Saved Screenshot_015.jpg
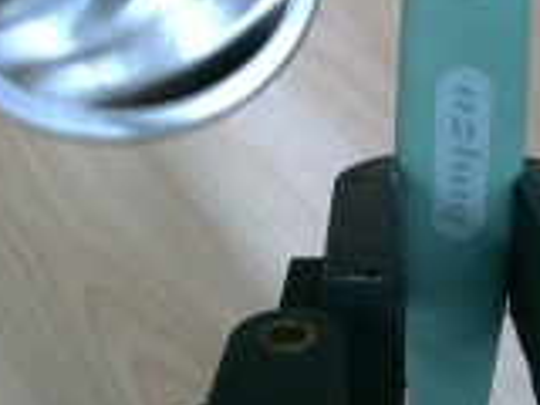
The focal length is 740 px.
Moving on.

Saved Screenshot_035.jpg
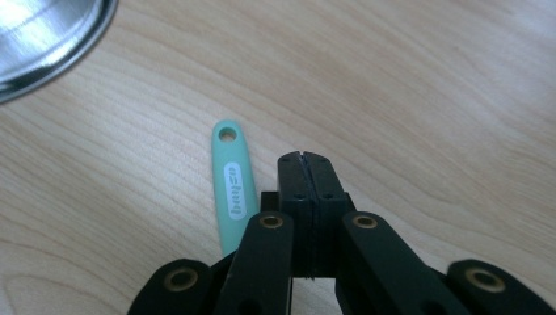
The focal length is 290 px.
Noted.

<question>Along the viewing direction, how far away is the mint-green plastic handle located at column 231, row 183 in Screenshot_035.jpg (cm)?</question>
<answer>12.2 centimeters</answer>
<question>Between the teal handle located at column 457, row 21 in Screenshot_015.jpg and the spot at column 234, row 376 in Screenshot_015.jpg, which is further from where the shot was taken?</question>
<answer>The teal handle located at column 457, row 21 in Screenshot_015.jpg</answer>
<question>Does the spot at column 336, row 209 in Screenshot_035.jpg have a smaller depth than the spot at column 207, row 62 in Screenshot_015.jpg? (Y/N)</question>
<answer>Y</answer>
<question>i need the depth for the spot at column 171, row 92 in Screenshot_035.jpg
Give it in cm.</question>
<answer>14.1 centimeters</answer>
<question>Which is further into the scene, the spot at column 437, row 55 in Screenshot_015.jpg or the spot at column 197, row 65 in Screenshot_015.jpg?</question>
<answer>The spot at column 197, row 65 in Screenshot_015.jpg</answer>
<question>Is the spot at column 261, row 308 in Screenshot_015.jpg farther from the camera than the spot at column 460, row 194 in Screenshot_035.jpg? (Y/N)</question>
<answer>Y</answer>
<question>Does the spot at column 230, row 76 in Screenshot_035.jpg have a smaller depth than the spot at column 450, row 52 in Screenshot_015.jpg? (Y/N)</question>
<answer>N</answer>
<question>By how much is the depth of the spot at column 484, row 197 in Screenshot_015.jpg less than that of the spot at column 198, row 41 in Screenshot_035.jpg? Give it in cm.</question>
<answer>6.0 centimeters</answer>
